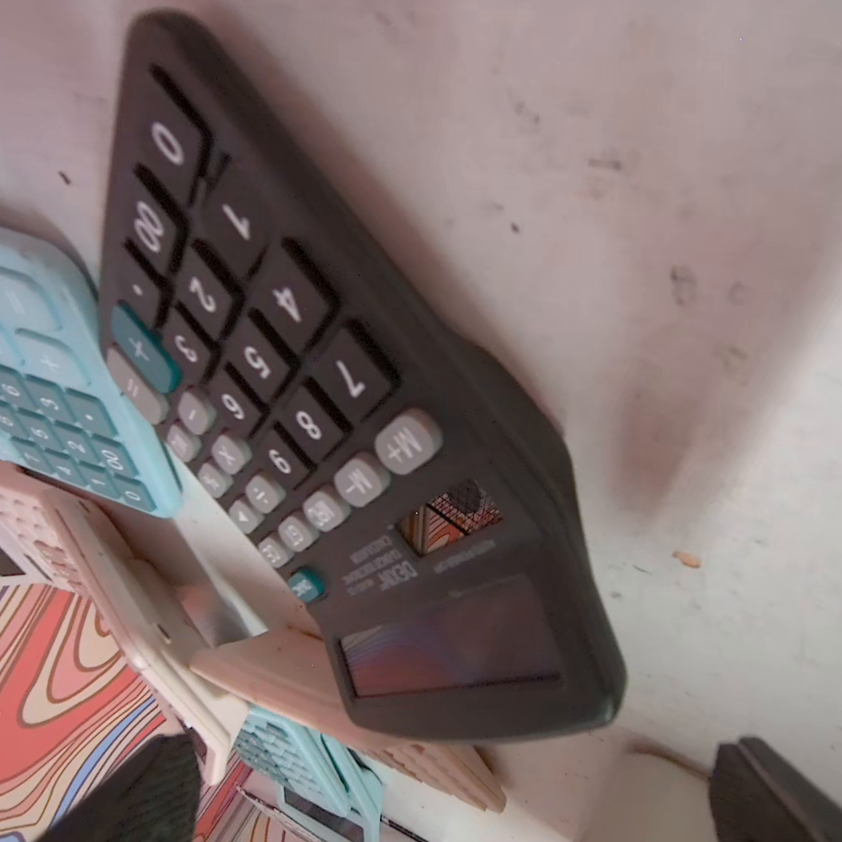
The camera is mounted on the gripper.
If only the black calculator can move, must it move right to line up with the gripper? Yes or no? yes
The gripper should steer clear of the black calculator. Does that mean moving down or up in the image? down
